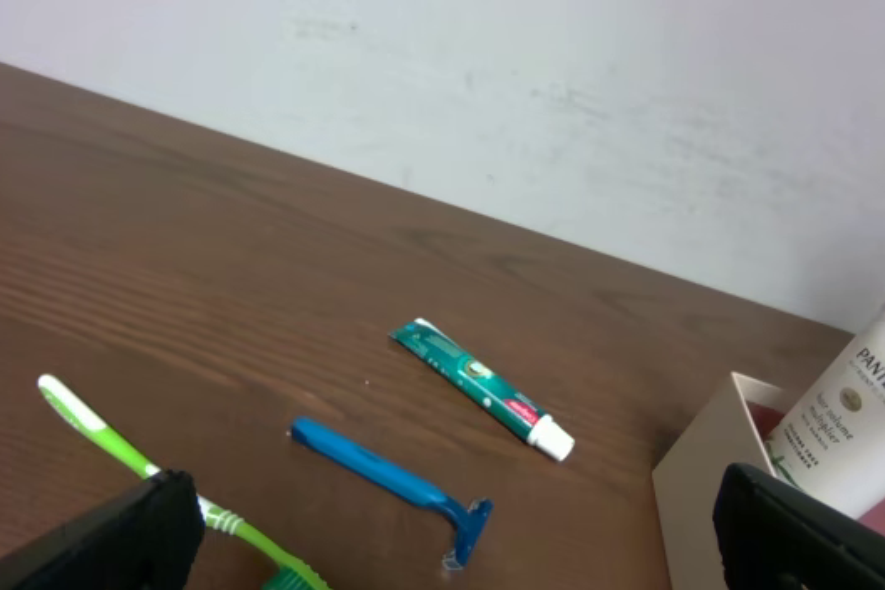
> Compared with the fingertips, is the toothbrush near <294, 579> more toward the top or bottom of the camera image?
Bottom
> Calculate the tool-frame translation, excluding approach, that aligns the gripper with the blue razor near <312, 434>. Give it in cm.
Left 7.1 centimetres; down 12.0 centimetres
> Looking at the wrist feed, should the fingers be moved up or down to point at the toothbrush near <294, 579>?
Down
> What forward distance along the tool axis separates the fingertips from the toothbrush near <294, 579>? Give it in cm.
About 8.3 centimetres
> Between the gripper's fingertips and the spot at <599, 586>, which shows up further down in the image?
The spot at <599, 586>
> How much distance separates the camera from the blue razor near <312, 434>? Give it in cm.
About 29.3 centimetres
